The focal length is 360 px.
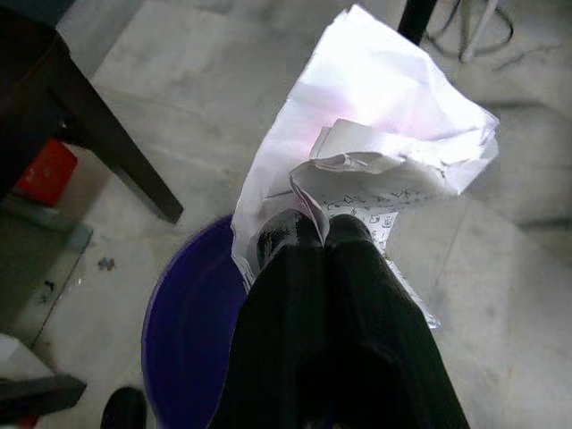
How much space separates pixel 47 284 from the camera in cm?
67.0

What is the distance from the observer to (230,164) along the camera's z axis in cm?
74.2

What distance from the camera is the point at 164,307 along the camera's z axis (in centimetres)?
37.9

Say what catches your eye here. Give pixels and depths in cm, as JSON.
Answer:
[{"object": "crumpled paper", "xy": [375, 152], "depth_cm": 8.6}]

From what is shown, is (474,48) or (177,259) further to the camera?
(474,48)

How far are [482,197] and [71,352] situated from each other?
0.80 m

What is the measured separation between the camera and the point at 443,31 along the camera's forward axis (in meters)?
0.82

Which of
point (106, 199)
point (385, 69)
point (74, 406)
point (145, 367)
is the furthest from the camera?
point (106, 199)

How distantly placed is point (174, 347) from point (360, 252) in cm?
38.2

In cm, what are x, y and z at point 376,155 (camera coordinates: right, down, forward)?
(2.2, -1.3, 8.6)

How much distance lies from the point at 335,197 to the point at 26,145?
35.0cm

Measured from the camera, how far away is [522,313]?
2.070 feet

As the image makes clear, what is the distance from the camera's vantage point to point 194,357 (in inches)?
17.07

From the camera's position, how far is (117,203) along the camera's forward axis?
2.381 feet

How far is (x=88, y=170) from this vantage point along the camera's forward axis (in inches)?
29.71

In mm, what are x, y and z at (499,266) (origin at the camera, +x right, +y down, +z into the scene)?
(387, 100, 658)

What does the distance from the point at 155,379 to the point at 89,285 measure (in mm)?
404

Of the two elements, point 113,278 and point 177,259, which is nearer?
point 177,259
